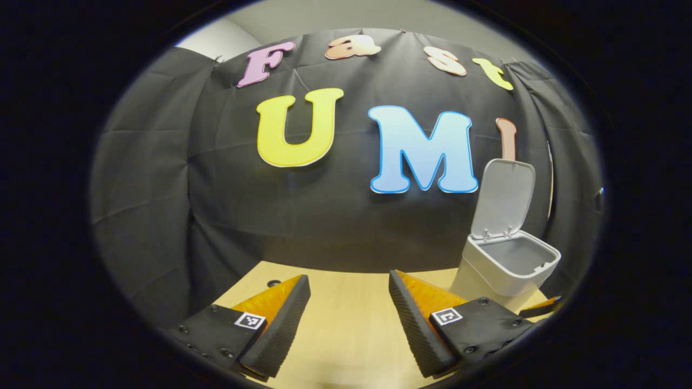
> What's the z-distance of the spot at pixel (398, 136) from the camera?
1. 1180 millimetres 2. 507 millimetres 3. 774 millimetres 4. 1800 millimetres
2
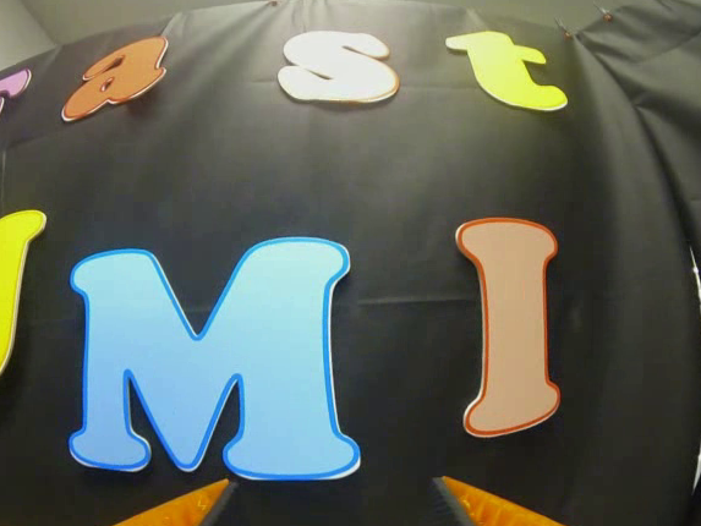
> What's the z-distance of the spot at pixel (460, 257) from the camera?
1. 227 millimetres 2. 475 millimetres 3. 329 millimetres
2
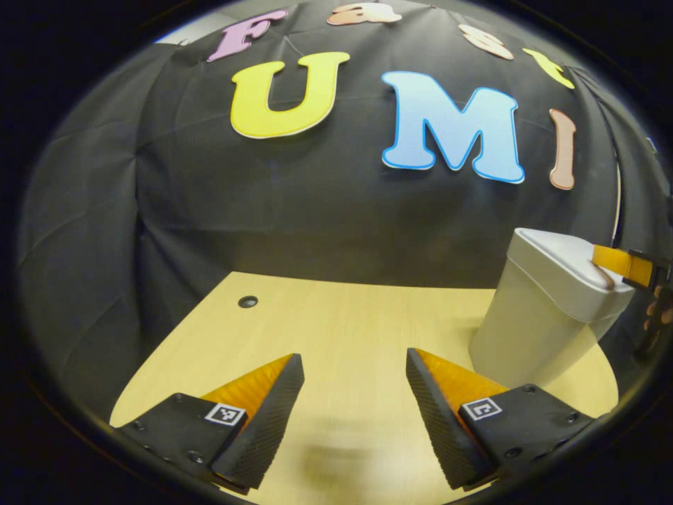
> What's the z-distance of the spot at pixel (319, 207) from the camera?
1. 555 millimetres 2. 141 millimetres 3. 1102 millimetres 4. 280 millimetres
1
